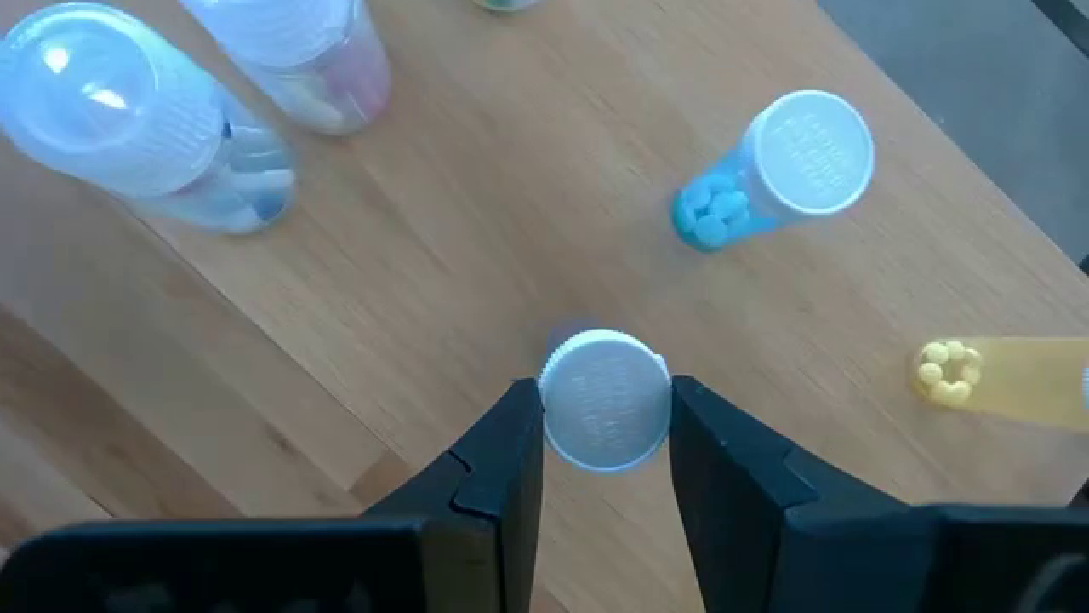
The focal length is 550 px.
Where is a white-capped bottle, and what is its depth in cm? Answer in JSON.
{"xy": [603, 401], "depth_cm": 10.2}
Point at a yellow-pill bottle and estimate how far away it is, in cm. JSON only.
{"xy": [1004, 378], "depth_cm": 15.3}
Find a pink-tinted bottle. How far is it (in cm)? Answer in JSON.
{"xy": [300, 62], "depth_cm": 11.6}
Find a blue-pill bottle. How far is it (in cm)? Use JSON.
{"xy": [786, 171], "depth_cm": 10.9}
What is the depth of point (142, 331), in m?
0.29
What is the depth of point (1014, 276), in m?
0.18
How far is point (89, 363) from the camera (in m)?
0.28
